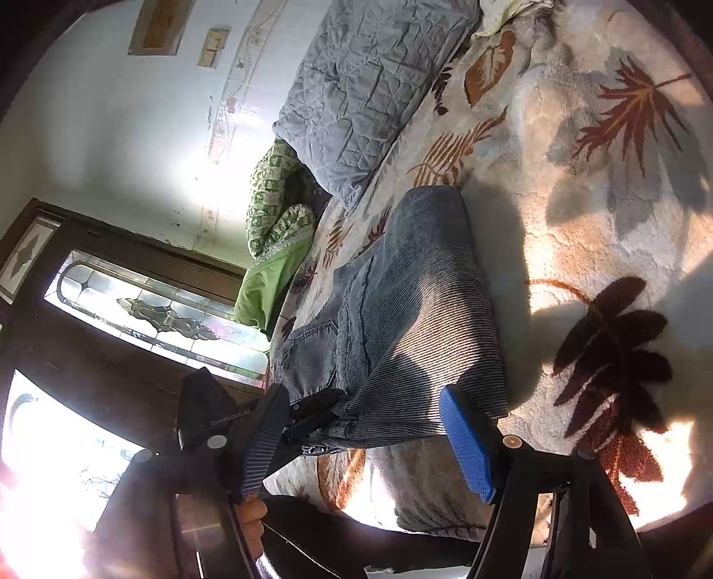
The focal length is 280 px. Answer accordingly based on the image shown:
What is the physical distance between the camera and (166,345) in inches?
39.12

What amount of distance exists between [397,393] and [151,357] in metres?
1.210

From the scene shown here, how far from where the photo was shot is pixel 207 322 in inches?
45.27

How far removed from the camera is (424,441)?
16.1 centimetres

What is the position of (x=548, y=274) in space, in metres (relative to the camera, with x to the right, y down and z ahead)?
(0.092, -0.020, 0.112)

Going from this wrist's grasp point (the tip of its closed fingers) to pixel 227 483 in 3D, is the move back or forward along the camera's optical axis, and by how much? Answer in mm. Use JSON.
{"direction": "back", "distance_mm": 69}

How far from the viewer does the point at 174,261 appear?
117.4 centimetres

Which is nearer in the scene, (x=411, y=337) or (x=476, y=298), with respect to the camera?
(x=476, y=298)

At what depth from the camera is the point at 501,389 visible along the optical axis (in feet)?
0.381

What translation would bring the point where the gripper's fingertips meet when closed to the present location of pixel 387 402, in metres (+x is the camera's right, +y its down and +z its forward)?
(0.016, 0.020, 0.039)

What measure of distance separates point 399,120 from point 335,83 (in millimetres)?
161

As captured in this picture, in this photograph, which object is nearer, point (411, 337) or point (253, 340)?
point (411, 337)

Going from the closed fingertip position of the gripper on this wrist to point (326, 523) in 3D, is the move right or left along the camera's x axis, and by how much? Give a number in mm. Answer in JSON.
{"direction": "left", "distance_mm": 46}

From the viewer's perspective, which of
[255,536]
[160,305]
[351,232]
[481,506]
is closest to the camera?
[481,506]

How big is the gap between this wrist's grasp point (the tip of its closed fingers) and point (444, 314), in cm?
5.8

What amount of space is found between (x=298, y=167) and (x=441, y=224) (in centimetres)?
72.9

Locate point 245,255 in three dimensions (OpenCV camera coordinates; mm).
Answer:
(-629, -317, 1369)

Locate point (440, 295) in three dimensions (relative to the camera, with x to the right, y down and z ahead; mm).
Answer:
(44, -11, 149)

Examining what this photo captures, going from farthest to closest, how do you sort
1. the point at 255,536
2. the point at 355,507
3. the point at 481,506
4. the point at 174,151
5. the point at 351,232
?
the point at 174,151 → the point at 351,232 → the point at 355,507 → the point at 255,536 → the point at 481,506

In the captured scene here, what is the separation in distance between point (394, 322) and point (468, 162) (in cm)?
15.8

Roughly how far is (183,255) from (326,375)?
4.312ft

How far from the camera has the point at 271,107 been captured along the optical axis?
0.730m

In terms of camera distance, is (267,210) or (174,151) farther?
(174,151)

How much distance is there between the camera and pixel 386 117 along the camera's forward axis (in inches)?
15.80

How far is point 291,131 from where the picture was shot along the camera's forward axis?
567 mm

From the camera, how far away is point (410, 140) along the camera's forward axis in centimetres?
37.7

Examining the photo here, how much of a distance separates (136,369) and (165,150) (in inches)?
38.31
